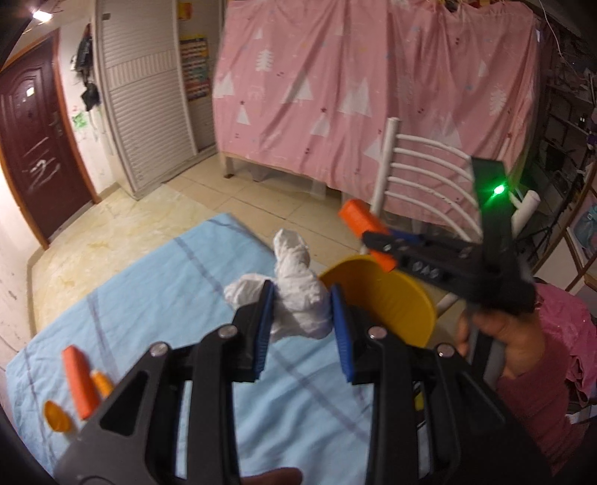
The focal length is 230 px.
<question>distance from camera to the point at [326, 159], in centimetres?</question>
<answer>about 126.7 centimetres</answer>
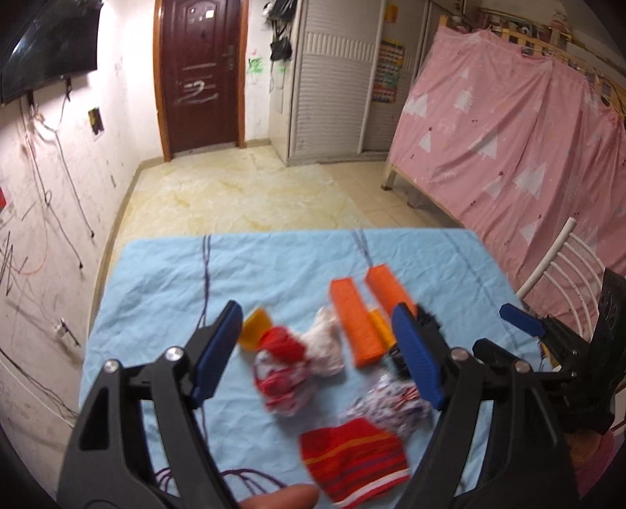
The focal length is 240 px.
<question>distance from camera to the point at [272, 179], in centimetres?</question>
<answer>about 189.2 centimetres</answer>
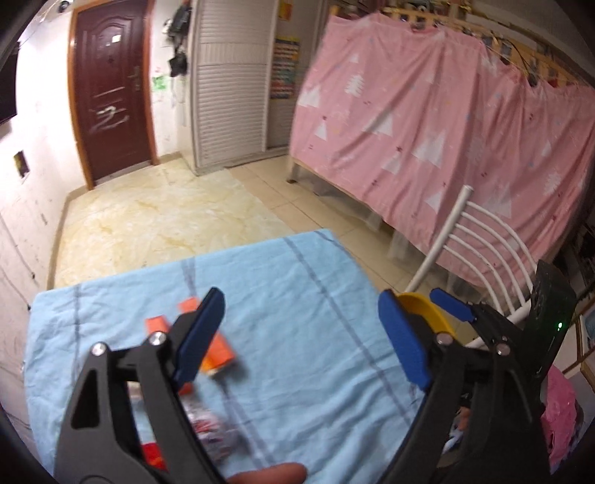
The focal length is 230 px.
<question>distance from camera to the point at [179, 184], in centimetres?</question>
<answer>about 181.2 centimetres</answer>
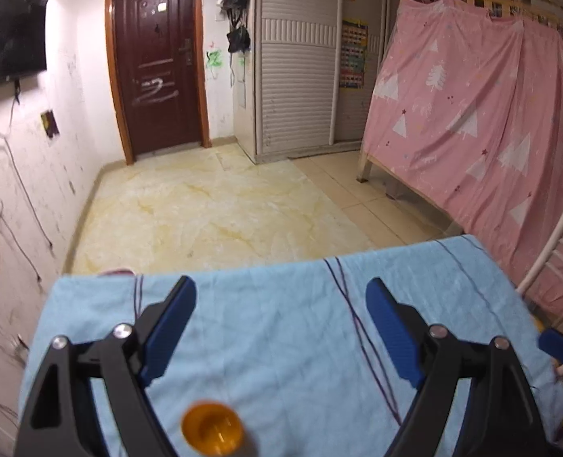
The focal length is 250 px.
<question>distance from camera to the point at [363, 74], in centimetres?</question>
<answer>about 194.3 centimetres</answer>
